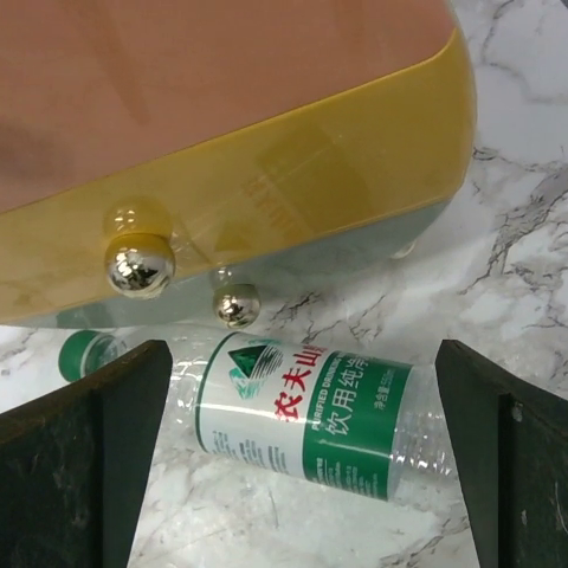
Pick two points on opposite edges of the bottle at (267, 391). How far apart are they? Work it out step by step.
True span ~ 5.6 cm
Opposite edges: (250, 463), (280, 342)
Span in the image = sqrt((280 - 250)**2 + (463 - 342)**2) = 125 px
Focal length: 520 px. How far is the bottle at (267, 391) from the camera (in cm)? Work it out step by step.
Depth = focal length * true span / span in the image = 520 * 5.6 / 125 = 23.3 cm
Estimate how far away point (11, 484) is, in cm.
7.3
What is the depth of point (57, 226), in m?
0.151
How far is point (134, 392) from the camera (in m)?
0.121
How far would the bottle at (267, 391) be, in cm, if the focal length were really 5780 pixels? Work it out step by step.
Depth = focal length * true span / span in the image = 5780 * 5.6 / 125 = 258.9 cm
